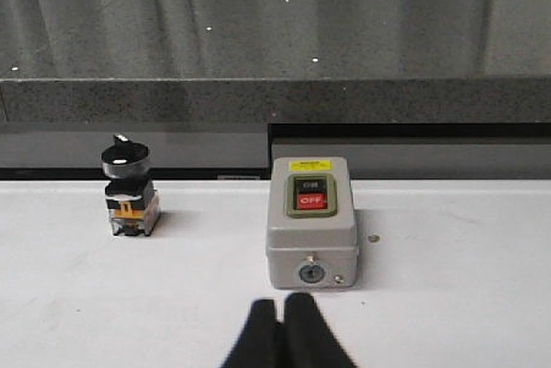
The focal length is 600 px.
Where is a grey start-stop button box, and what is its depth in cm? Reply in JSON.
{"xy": [312, 250], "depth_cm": 37.7}
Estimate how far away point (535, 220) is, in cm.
46.1
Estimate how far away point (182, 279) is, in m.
0.412
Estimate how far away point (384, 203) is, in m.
0.491
